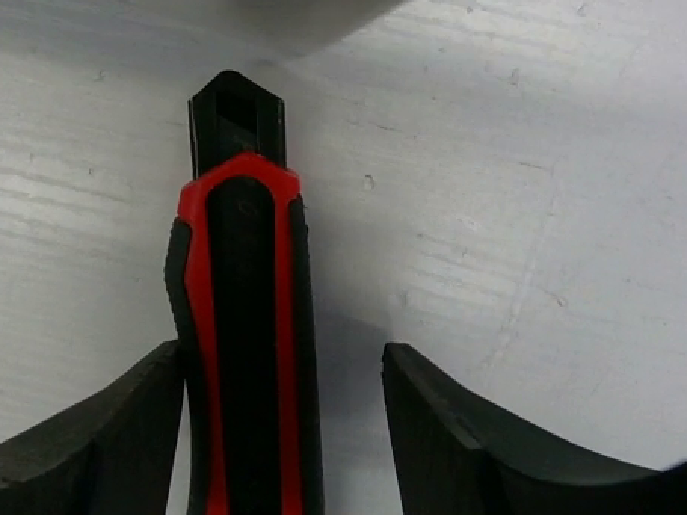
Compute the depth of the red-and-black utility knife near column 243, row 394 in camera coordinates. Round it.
0.13 m
